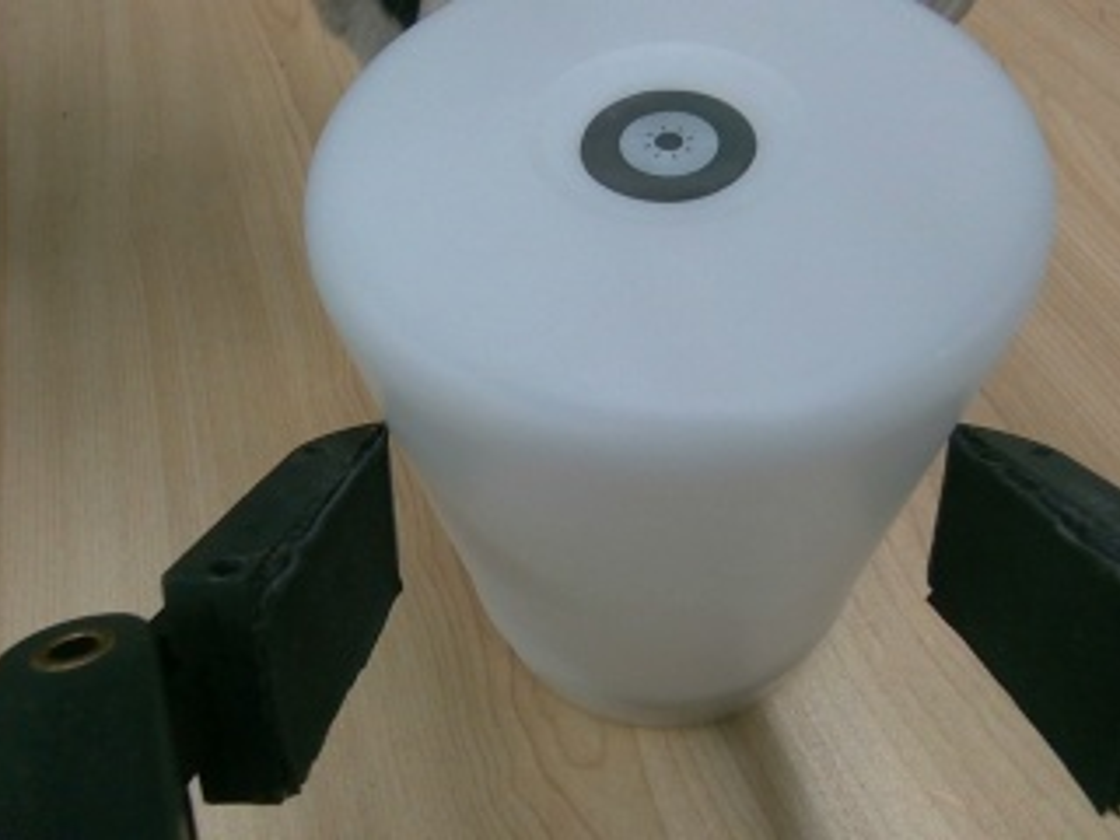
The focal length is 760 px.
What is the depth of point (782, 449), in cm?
6.4
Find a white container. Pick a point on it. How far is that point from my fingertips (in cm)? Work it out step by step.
Where the fingertips would meet: at (660, 463), depth ~ 11.2 cm
White container: at (677, 351), depth ~ 6.6 cm
Ahead = object depth - fingertip depth = 6.6 - 11.2 = -4.6 cm
Right of the fingertips ~ -0.2 cm
Down from the fingertips ~ -1.2 cm
Total distance = sqrt(ahead**2 + right**2 + down**2) = sqrt((-4.6)**2 + (-0.2)**2 + (-1.2)**2) = 4.8 cm
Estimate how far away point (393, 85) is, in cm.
8.3
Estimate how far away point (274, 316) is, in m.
0.234
